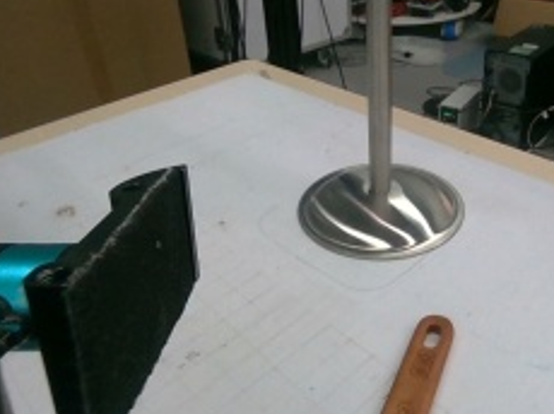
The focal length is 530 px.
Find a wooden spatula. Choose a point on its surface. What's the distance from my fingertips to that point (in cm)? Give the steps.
Where the fingertips would meet: at (388, 203), depth: about 11.2 cm
Wooden spatula: at (413, 395), depth: about 29.5 cm
Ahead = object depth - fingertip depth = 29.5 - 11.2 = 18.3 cm
Right of the fingertips: about 2.9 cm
Down from the fingertips: about 12.0 cm
Straight-line distance = sqrt(ahead^2 + right^2 + down^2) = sqrt(18.3^2 + 2.9^2 + 12.0^2) = 22.1 cm
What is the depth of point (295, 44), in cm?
159.0
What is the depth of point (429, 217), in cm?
44.5
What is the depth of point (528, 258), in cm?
40.4
